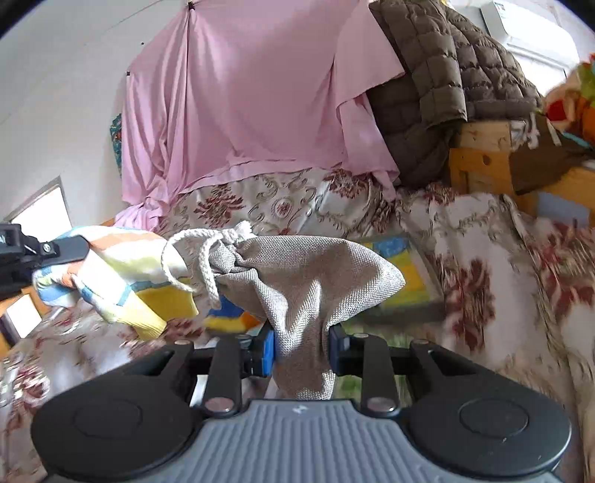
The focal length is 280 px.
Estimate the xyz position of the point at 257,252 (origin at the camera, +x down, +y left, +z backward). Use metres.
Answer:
(-0.003, 0.025, -0.154)

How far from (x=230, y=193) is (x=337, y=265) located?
712 mm

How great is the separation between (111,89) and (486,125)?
1606 millimetres

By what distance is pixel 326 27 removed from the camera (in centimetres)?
84.1

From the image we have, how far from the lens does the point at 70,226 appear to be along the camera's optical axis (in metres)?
1.22

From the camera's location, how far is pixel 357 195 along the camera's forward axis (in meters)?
0.70

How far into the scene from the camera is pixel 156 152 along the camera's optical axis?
41.37 inches

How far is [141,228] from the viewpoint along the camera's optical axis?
0.83 meters

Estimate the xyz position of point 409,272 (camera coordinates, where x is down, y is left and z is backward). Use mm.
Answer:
(25, -190, -460)

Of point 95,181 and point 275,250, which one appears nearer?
point 275,250

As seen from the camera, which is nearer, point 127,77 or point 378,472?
point 378,472

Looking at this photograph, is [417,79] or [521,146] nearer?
[521,146]

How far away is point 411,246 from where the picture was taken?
513 millimetres

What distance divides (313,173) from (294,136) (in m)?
0.34

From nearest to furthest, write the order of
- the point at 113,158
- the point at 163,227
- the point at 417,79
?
the point at 417,79 → the point at 163,227 → the point at 113,158

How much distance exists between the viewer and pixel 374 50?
2.096 feet

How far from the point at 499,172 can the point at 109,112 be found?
1.62 metres

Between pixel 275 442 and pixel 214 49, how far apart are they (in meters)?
1.32

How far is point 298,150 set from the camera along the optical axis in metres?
1.01

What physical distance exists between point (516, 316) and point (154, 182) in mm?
1239

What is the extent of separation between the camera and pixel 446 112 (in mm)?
511

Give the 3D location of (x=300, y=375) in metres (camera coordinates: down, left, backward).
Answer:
(0.054, 0.000, -0.121)

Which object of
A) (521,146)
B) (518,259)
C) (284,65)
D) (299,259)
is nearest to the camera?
(299,259)
